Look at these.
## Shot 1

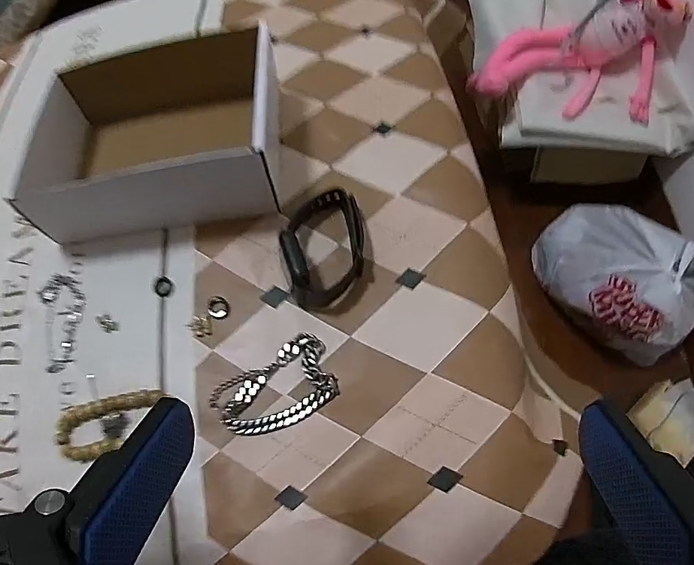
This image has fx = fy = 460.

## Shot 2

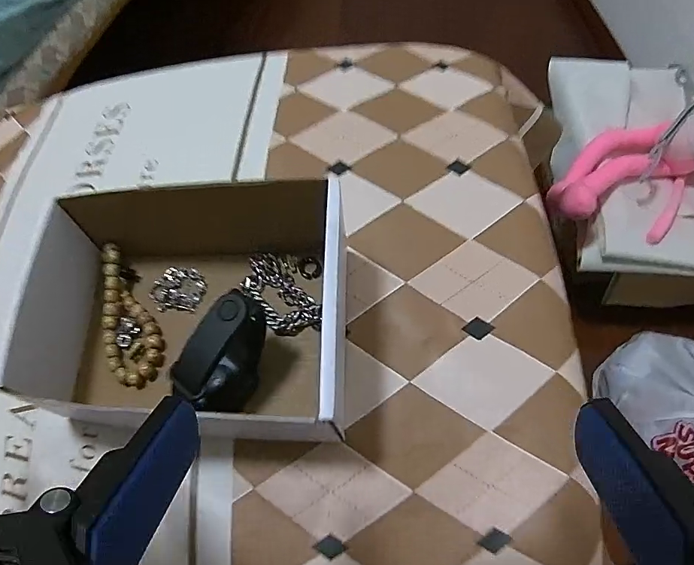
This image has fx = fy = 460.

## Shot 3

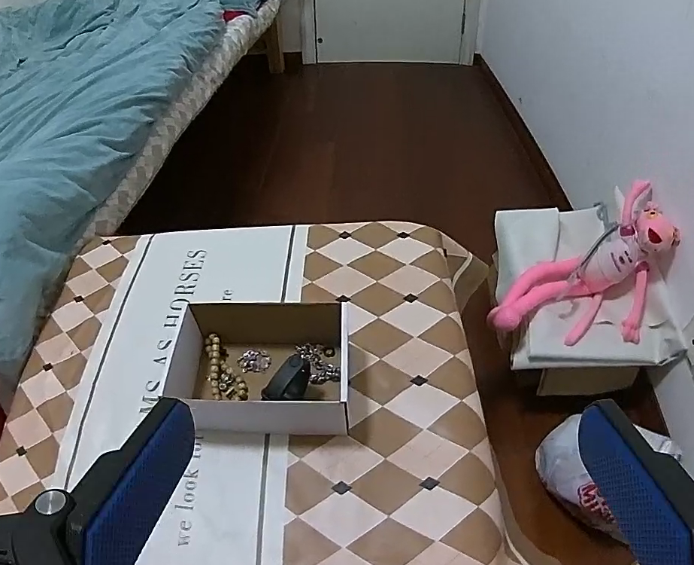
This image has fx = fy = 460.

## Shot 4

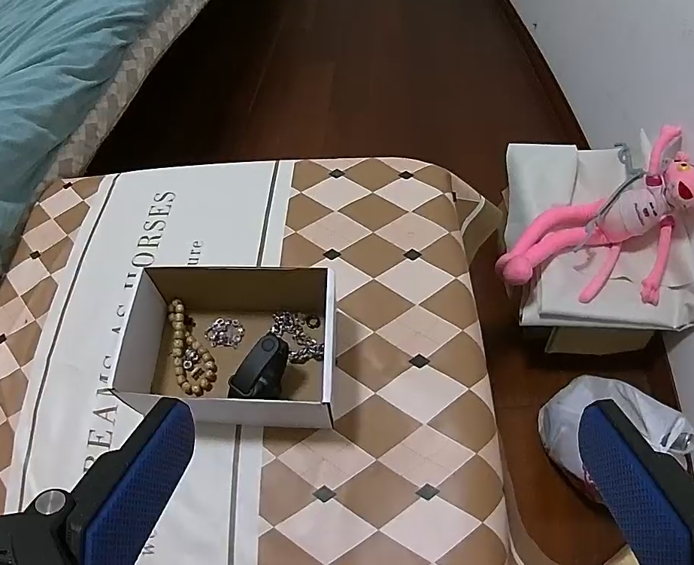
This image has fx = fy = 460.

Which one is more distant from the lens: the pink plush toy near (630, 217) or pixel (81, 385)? pink plush toy near (630, 217)
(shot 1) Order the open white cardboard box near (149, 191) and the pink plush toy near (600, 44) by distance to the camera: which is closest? open white cardboard box
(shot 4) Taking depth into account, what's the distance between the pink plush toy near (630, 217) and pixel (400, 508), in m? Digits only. 0.667
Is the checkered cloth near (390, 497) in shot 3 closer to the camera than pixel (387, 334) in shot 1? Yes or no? no
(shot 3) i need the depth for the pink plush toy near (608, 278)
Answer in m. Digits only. 0.825
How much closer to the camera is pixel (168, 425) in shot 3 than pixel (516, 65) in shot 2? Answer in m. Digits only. 0.907
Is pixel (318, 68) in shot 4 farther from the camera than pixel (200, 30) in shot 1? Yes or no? yes
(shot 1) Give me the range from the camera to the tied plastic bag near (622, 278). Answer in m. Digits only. 0.555
